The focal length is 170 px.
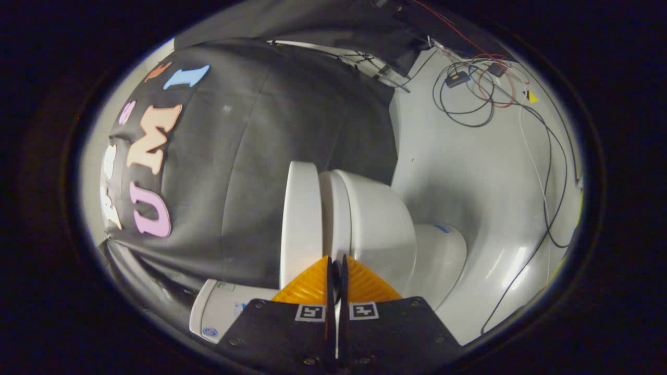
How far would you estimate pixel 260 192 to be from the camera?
0.64 meters

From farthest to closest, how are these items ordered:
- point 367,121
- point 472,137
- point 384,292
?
1. point 367,121
2. point 472,137
3. point 384,292

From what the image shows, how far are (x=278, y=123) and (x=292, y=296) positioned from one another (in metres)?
0.67

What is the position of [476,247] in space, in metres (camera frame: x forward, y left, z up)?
(0.359, -0.412, -0.182)

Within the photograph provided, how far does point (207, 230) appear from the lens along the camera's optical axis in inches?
23.88

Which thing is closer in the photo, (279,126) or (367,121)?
(279,126)

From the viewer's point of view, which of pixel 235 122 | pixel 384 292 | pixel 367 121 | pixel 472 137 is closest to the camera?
pixel 384 292

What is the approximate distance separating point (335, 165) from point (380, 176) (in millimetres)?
218

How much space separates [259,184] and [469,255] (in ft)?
2.62

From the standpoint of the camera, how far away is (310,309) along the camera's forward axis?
0.07 meters

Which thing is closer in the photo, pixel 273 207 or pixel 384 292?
pixel 384 292

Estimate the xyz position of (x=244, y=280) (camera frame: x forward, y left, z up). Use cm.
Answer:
(70.1, 49.8, -52.7)

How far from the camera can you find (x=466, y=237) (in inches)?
15.89

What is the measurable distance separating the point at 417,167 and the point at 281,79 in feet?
2.43

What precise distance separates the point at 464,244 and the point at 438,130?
51.7cm

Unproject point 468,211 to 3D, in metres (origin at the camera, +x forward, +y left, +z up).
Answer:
(0.421, -0.411, -0.061)

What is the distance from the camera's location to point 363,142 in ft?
2.31

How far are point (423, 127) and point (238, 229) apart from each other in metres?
0.98

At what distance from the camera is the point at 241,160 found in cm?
59.0

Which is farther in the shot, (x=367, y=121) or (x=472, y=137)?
(x=367, y=121)

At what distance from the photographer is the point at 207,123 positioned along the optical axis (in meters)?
0.51

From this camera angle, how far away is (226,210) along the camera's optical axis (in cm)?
61.7

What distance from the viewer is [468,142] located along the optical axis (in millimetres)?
442
